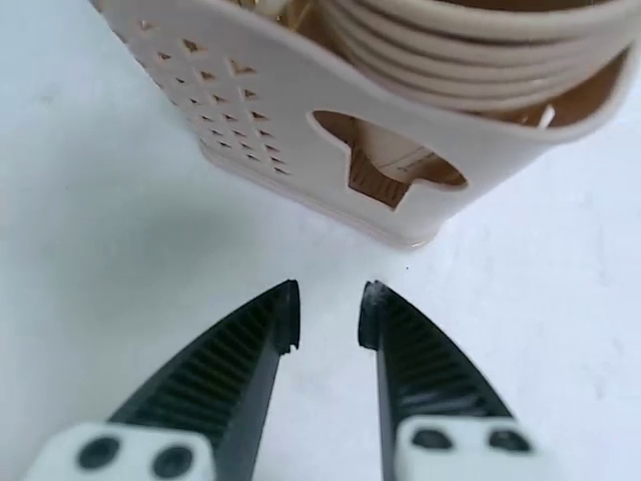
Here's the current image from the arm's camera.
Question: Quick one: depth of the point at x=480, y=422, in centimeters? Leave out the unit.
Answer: 8.0

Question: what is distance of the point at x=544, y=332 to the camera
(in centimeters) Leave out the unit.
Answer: 23.2

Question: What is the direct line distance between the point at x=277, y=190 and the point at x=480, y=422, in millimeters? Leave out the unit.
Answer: 183

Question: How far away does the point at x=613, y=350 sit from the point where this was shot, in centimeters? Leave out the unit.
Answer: 22.8

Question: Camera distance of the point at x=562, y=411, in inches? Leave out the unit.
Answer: 8.8

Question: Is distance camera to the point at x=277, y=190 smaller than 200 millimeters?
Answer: No.

